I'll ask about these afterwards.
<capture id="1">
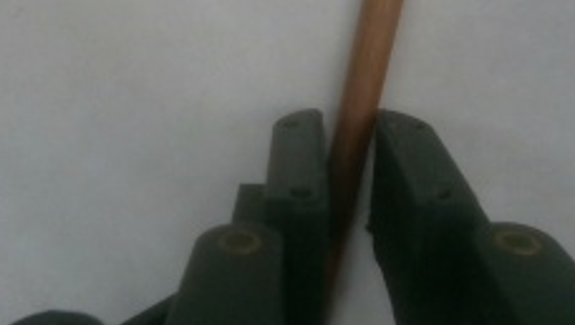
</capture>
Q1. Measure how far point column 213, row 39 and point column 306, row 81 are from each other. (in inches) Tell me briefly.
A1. Close to 0.8 in.

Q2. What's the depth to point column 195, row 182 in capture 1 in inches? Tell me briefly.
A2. Looks like 4.4 in.

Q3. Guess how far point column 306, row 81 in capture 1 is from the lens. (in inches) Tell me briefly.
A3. Roughly 4.3 in.

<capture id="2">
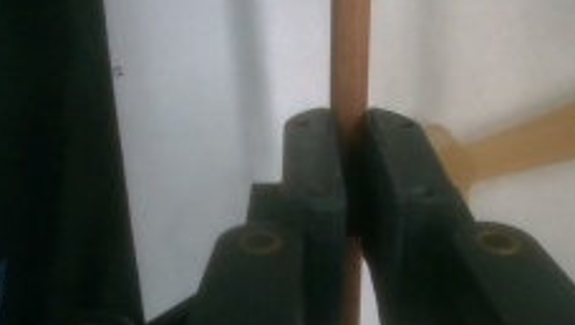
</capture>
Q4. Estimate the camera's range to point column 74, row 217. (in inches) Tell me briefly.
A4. Maybe 7.3 in.

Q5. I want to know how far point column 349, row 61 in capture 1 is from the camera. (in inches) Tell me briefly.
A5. 4.2 in, roughly.

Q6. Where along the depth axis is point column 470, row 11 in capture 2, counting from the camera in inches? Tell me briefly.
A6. 6.3 in from the camera.

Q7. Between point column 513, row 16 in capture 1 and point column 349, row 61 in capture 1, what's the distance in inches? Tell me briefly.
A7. 1.3 in or so.

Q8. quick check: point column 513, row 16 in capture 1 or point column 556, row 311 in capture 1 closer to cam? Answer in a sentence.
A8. Point column 556, row 311 in capture 1 is closer.

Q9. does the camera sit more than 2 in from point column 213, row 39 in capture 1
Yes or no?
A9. yes

